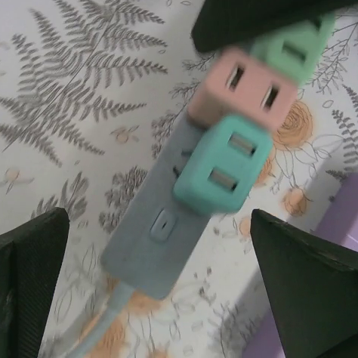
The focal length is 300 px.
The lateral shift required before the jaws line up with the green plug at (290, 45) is 6.0cm right.
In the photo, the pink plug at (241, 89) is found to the right of the gripper.
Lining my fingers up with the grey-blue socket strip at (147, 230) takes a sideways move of 0.5cm left.
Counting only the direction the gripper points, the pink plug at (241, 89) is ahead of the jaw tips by 3.2cm.
